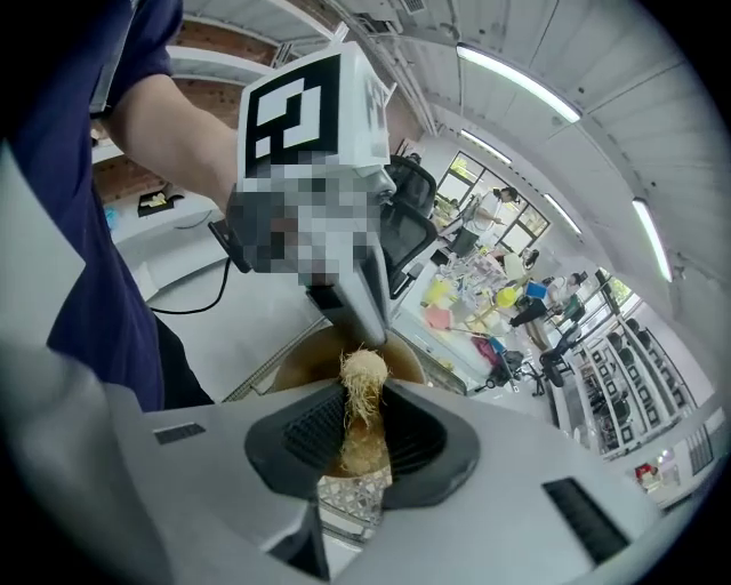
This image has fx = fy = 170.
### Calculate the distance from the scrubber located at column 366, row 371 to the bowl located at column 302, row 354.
3.2 in

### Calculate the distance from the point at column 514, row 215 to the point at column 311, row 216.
212.5 in

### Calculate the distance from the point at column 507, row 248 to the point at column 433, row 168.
114.5 in

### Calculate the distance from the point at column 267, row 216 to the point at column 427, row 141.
209.6 in

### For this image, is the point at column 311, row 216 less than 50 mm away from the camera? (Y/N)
N

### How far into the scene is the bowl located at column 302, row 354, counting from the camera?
It's roughly 5.4 in from the lens.

